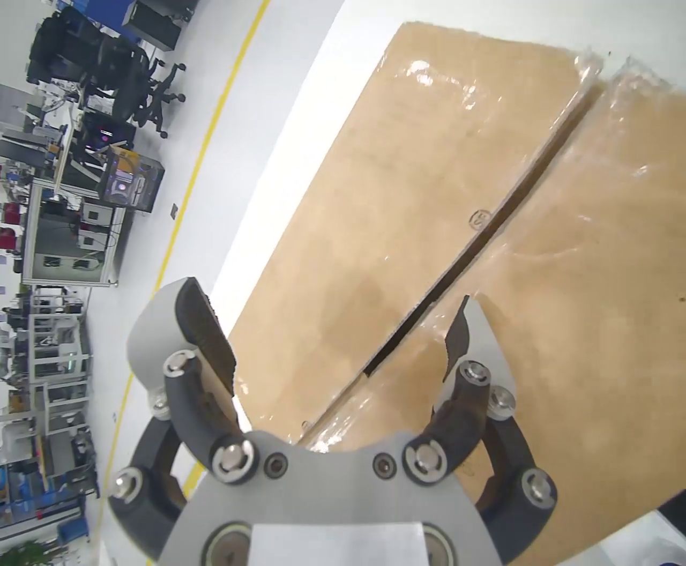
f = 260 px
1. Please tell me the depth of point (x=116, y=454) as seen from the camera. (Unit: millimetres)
2944
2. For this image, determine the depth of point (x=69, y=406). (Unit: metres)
3.731
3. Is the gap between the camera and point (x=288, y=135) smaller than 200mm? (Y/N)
N
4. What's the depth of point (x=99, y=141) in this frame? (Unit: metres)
2.886
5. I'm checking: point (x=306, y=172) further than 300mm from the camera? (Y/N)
Y
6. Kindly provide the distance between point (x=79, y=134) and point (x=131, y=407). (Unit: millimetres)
2749
